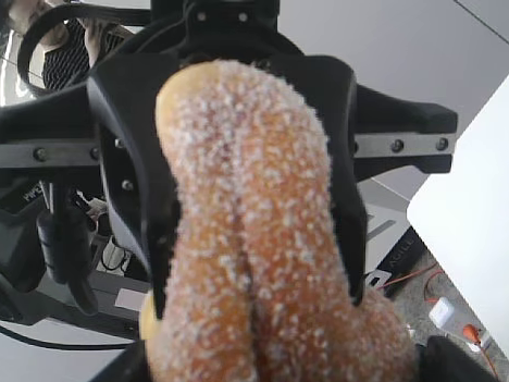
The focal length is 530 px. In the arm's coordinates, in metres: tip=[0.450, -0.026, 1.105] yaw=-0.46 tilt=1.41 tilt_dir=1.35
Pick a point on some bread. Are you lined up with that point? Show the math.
Bread: at (268, 325)
Spot straight below the gripper: right of the image
Error right in the image ≈ 0.028 m (measured in the arm's xy plane; from this camera angle, the point appears left of the landing spot)
Error up in the image ≈ -0.022 m
Image right, in the arm's axes = (cos(yaw), sin(yaw)) = (cos(-0.46), sin(-0.46)) = (0.896, -0.444)
Image up, in the arm's axes = (-sin(yaw), cos(yaw)) = (0.444, 0.896)
Move = error right * image right + error up * image up = 0.028 * (0.896, -0.444) + (-0.022) * (0.444, 0.896) = (0.015, -0.032) m
Target = tip + move = (0.450, -0.026) + (0.015, -0.032) = (0.465, -0.058) m
Distance to move = sqrt(0.015^2 + (-0.032)^2) = 0.035 m
Lined up (within 0.02 m)? 0.035 >= 0.02, so no
